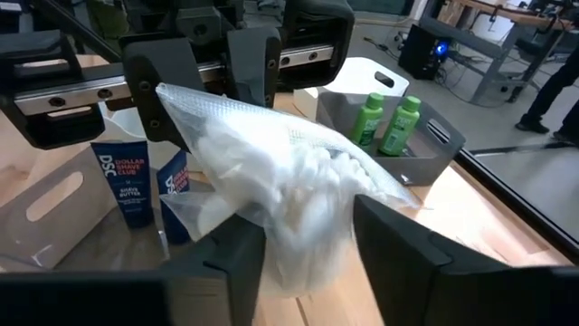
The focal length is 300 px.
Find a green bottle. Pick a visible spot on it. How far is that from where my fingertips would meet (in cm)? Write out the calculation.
Where the fingertips would meet: pixel (316, 210), depth: about 10.9 cm
Green bottle: pixel (407, 114), depth: about 44.7 cm
Ahead = object depth - fingertip depth = 44.7 - 10.9 = 33.8 cm
Right of the fingertips: about 17.2 cm
Down from the fingertips: about -8.8 cm
Distance = sqrt(ahead^2 + right^2 + down^2) = sqrt(33.8^2 + 17.2^2 + (-8.8)^2) = 38.9 cm
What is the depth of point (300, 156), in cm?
10.2
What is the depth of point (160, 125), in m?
0.154
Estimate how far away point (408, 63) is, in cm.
346.3
